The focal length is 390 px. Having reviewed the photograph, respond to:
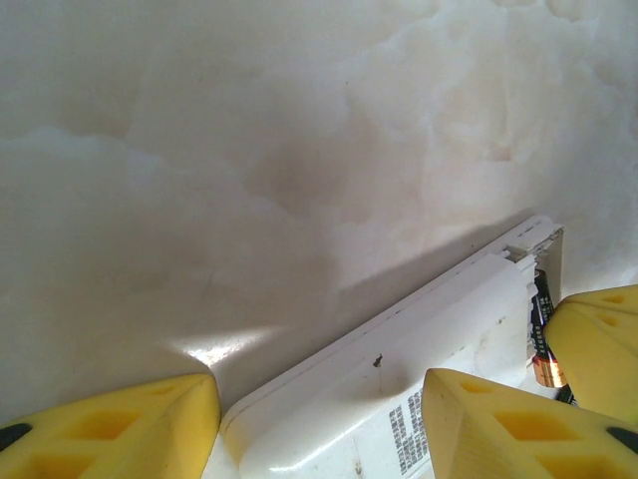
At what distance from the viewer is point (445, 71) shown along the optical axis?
99mm

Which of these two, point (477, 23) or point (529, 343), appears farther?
point (529, 343)

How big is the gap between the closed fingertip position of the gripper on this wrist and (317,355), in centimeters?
0.8

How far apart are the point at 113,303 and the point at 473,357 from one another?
9.2 cm

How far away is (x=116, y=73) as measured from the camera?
2.54 inches

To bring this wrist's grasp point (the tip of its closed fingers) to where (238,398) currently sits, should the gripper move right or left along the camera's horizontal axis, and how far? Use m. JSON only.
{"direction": "left", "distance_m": 0.019}

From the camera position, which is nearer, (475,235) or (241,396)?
(241,396)

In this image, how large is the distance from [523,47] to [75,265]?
12.7 cm

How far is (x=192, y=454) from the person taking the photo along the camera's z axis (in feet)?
0.27

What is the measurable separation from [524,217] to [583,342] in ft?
0.14

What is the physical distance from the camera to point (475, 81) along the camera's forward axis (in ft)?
0.35

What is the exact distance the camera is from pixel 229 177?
0.08m

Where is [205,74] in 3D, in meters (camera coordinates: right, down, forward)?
(-0.020, -0.031, 0.071)

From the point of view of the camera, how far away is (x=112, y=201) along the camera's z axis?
70 millimetres

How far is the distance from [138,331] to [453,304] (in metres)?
0.08

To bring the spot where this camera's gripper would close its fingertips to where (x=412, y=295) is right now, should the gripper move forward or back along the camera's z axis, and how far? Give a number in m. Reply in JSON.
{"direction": "forward", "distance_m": 0.020}

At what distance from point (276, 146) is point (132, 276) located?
0.04 m

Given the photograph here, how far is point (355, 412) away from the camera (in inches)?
3.58

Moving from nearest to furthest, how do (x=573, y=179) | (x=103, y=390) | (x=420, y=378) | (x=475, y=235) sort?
(x=103, y=390) < (x=420, y=378) < (x=475, y=235) < (x=573, y=179)

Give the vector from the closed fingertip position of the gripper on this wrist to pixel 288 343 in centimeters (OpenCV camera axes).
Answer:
(-0.7, -0.9, 0.4)

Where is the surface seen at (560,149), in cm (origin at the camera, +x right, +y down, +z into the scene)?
(8.6, -3.2, 13.4)

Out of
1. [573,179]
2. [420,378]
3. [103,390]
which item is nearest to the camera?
[103,390]

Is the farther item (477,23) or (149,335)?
(477,23)

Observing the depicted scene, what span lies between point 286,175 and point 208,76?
0.081ft

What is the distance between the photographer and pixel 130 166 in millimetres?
69

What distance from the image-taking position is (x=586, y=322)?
11.5cm

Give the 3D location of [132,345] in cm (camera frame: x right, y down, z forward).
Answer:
(-3.6, 2.1, 7.8)
